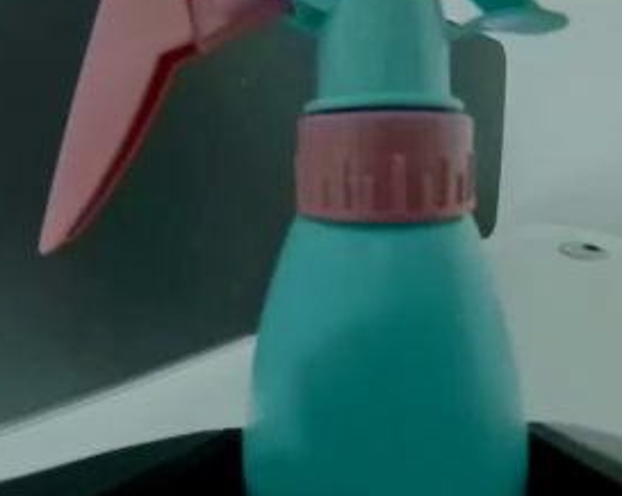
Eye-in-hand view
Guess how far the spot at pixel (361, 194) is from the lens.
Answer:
2.2 inches.
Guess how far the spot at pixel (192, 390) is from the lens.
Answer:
8.2 inches.
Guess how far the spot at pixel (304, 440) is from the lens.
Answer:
2.4 inches.
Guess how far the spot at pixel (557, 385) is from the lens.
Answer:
6.6 inches.
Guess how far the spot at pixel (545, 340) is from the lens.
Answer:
8.3 inches.
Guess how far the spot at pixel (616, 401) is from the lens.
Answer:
5.7 inches.
